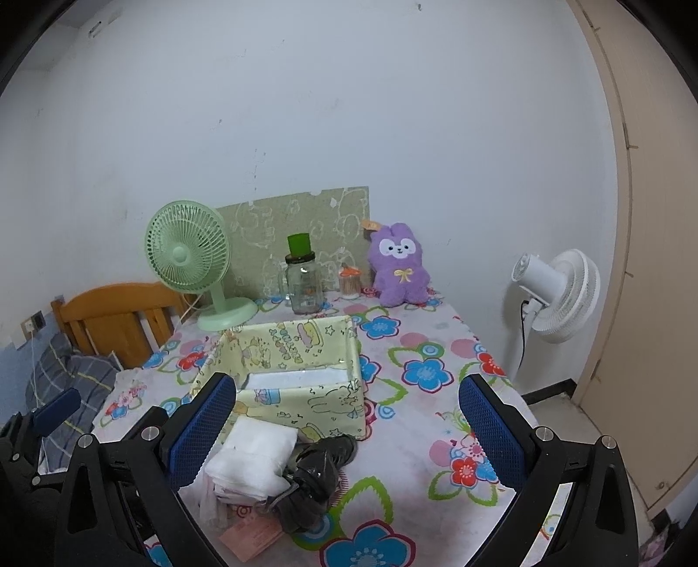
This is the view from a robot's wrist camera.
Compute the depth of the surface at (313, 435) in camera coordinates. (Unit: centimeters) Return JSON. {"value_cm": 28.5}
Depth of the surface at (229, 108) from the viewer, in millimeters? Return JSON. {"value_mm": 550}
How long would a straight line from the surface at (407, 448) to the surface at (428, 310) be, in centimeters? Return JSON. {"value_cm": 36.5}
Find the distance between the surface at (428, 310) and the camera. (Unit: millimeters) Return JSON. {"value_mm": 588}
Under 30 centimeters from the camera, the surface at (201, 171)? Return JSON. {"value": false}
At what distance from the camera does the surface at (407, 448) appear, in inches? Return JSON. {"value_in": 10.8}
